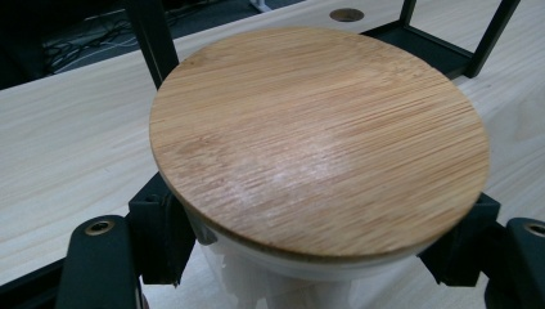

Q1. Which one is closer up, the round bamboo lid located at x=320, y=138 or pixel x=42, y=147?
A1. round bamboo lid located at x=320, y=138

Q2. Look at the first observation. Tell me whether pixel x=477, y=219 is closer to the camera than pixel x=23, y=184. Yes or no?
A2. yes

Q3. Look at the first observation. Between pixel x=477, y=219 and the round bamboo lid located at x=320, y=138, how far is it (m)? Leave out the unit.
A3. 0.045

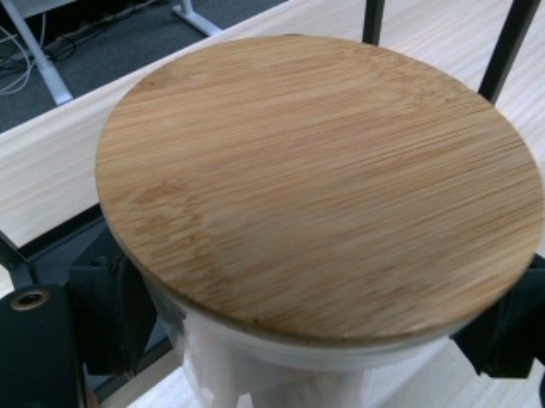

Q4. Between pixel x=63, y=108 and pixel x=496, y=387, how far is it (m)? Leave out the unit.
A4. 0.383

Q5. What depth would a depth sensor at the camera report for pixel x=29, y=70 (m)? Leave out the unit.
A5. 1.693

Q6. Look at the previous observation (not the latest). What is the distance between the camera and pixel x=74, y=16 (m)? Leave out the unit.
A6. 1.745

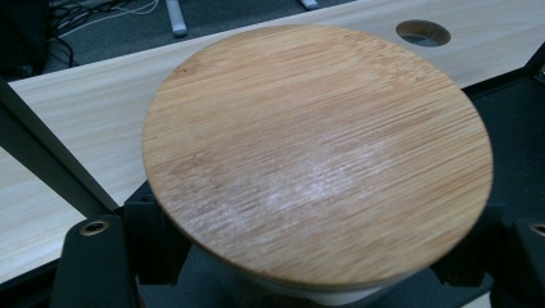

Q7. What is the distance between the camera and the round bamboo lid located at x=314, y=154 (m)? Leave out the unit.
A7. 0.044

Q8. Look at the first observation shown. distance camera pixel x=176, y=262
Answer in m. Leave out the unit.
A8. 0.073

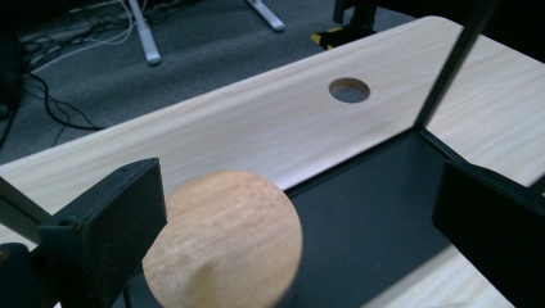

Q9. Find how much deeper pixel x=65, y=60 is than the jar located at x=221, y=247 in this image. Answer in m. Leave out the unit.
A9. 1.418

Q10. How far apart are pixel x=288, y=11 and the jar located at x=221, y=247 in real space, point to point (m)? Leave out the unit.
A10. 1.954

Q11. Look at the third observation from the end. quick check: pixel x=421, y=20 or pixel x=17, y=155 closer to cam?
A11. pixel x=17, y=155

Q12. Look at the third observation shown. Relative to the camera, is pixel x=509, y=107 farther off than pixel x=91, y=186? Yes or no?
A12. yes

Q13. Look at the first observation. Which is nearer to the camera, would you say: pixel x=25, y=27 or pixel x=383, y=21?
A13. pixel x=383, y=21

